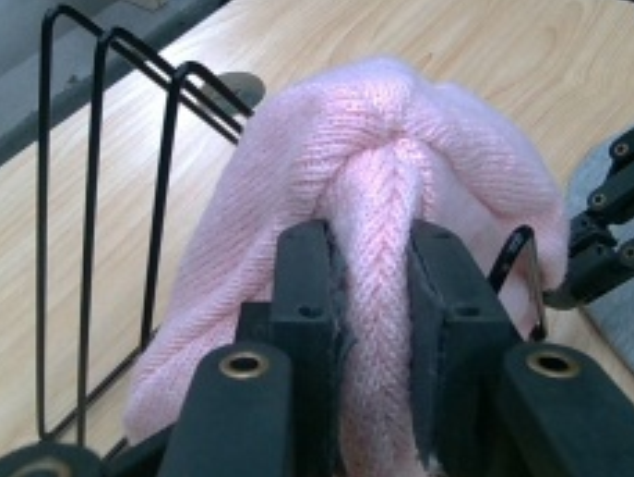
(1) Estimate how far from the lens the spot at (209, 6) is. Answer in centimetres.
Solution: 159.1 centimetres
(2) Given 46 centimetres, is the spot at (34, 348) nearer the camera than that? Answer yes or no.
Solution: Yes
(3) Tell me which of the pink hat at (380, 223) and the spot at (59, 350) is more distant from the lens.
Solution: The spot at (59, 350)
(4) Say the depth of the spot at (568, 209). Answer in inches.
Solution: 13.2 inches
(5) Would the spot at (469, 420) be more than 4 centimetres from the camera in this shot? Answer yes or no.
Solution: Yes
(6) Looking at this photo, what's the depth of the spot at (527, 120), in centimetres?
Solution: 39.0 centimetres
